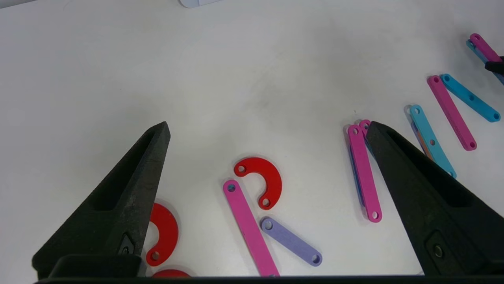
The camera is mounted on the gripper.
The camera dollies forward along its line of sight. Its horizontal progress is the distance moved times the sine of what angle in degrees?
16 deg
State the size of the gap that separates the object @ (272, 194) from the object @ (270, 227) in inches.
0.4 in
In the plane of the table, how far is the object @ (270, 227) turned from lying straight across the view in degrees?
34 deg
